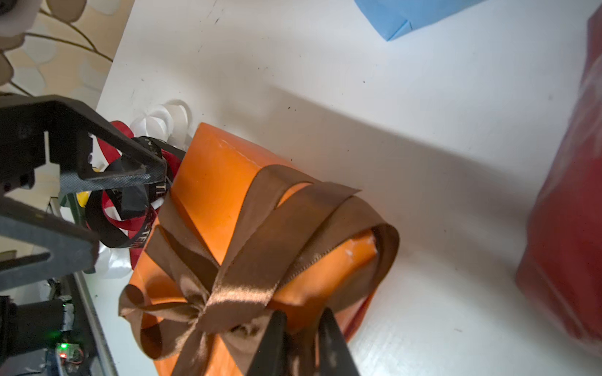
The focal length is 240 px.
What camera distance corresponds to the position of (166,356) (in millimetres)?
142

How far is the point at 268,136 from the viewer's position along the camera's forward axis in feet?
0.74

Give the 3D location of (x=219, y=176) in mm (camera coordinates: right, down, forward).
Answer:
(-47, -7, 141)

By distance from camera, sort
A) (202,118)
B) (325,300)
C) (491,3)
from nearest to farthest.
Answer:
(325,300) < (491,3) < (202,118)

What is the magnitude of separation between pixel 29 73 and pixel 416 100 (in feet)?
2.38

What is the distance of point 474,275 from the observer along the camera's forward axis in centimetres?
13.6

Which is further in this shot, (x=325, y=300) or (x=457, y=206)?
(x=457, y=206)

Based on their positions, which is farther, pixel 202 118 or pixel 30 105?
pixel 202 118

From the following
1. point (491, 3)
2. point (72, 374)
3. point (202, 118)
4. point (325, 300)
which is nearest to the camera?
point (325, 300)

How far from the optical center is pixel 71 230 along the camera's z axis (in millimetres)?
119

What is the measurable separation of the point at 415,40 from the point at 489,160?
9.2cm

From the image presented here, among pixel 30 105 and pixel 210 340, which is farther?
pixel 30 105

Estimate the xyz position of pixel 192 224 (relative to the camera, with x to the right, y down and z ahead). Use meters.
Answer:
(-0.065, 0.020, 0.145)

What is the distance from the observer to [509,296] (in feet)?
0.42

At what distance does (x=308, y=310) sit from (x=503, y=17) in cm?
18.9

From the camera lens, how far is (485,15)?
0.15 meters

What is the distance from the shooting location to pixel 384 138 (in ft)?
0.56

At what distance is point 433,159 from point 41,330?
0.55 metres

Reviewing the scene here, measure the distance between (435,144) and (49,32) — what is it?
726 millimetres

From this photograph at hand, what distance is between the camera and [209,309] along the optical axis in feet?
0.36

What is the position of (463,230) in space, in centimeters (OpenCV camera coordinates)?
(9.3, 2.3, 14.1)

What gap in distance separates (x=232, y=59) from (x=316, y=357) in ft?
0.92

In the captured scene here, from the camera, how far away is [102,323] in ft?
1.15
